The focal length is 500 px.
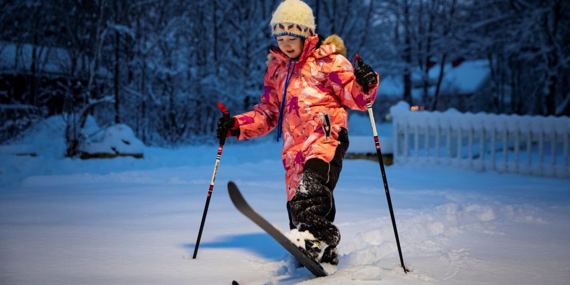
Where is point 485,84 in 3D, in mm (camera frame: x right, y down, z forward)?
(14007, -4020, 34781)

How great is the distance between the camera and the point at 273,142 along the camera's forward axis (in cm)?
1622

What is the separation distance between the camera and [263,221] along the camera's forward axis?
2719 mm

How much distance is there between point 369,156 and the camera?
10.5m

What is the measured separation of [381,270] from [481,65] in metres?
35.9

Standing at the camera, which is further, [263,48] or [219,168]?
[263,48]

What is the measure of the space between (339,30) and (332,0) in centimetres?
135

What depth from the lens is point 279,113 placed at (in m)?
3.42

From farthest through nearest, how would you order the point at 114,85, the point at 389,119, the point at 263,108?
the point at 389,119, the point at 114,85, the point at 263,108

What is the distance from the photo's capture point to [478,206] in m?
5.57

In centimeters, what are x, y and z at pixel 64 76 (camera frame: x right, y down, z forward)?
(-501, -150, 1130)

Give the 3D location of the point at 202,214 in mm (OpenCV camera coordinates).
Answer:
(-817, 707, 4910)

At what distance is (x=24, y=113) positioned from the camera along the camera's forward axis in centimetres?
1388

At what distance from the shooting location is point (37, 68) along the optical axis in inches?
609

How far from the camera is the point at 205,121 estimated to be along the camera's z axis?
19.6 m

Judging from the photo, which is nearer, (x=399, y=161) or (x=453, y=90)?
(x=399, y=161)

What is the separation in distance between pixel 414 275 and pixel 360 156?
7.87 metres

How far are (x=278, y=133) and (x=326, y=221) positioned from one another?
832mm

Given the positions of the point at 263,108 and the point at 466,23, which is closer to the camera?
the point at 263,108

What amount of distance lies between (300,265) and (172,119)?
1395 centimetres

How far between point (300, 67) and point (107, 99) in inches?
303

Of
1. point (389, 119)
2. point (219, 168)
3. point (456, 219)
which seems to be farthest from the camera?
point (389, 119)

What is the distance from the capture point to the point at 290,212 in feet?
10.9
